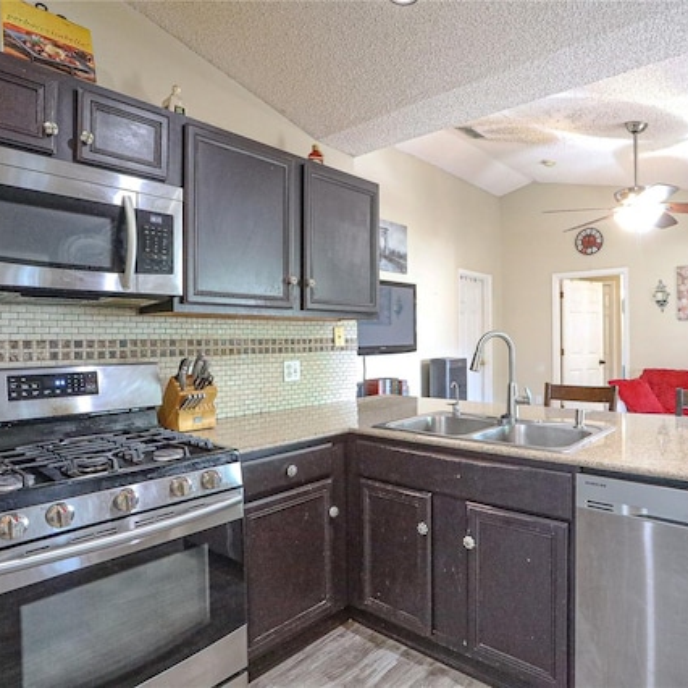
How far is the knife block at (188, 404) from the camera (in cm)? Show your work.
Edge pixels: (158, 409), (216, 409)
True span ≈ 24.1 cm
Apparent span = 216 - 158 = 58 px
Focal length ≈ 500 px
Distance from the camera = focal length * true span / apparent span = 500 * 24.1 / 58 = 207.8 cm
